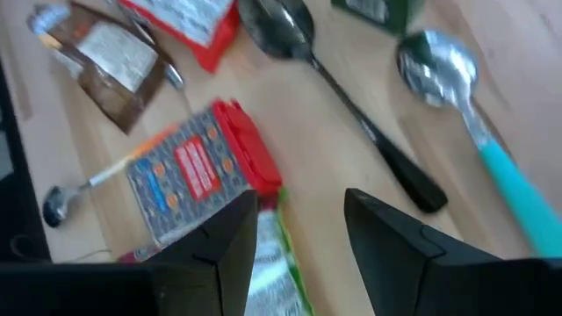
the green snack bag near column 273, row 272 vertical alignment error from the tool axis, hand camera = Down by 7 centimetres
the black-handled spoon near column 351, row 105 distance from lens = 19 centimetres
shift to point the fingers at the black-handled spoon near column 351, row 105 = Right by 4 centimetres and up by 2 centimetres
side offset from the fingertips to the red packet near column 189, row 179 = Left by 7 centimetres
